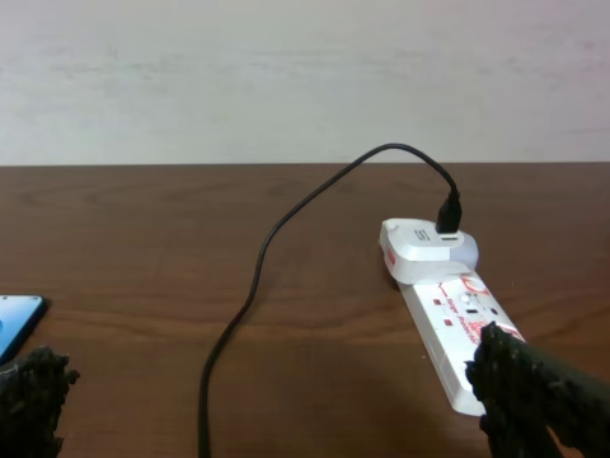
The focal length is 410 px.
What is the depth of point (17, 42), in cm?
53.3
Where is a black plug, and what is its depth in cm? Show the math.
Location: (450, 215)
Edge pixels: (446, 233), (454, 191)
Apparent size = sqrt((454 - 446)^2 + (233 - 191)^2) = 43 px
Actual size: about 3.5 cm
Depth = focal length * actual size / apparent size = 410 * 3.5 / 43 = 33.4 cm
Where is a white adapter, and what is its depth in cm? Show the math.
Location: (430, 258)
Edge pixels: (417, 325), (489, 291)
Apparent size = sqrt((489 - 417)^2 + (325 - 291)^2) = 80 px
Actual size: about 6.4 cm
Depth = focal length * actual size / apparent size = 410 * 6.4 / 80 = 32.8 cm
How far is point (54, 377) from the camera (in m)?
0.091
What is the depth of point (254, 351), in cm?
31.0
